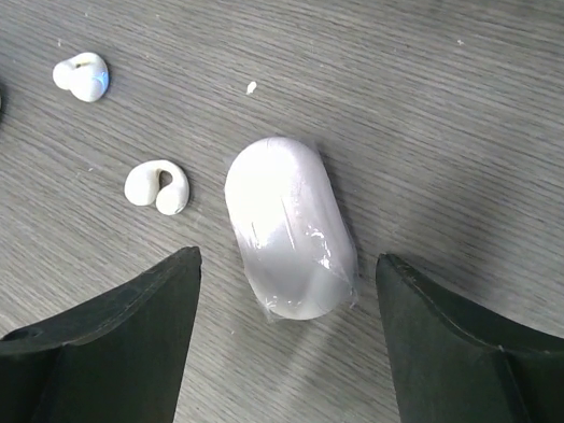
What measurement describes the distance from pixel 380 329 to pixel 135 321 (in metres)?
0.095

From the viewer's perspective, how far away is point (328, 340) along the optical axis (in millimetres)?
161

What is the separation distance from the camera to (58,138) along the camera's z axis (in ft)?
0.705

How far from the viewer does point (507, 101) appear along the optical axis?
5.53 inches

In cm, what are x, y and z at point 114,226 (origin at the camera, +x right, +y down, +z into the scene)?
(-7.9, 0.7, 20.0)

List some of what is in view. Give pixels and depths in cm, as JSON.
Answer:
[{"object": "white oval capsule", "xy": [291, 225], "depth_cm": 14.3}]

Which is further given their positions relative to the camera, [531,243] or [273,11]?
[273,11]

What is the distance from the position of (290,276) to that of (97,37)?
0.156 m

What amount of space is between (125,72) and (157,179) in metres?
0.057

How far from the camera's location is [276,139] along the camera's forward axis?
151 millimetres

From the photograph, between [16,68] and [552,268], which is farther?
[16,68]

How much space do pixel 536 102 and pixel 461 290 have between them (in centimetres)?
6.8

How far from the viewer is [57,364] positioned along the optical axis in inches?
2.44

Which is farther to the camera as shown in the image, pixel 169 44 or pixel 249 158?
pixel 169 44

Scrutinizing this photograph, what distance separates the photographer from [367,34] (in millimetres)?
159

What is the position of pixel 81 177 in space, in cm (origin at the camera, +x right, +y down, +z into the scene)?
(-9.8, -1.7, 20.9)

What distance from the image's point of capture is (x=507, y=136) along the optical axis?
0.460 ft

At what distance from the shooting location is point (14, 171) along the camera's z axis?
0.226m
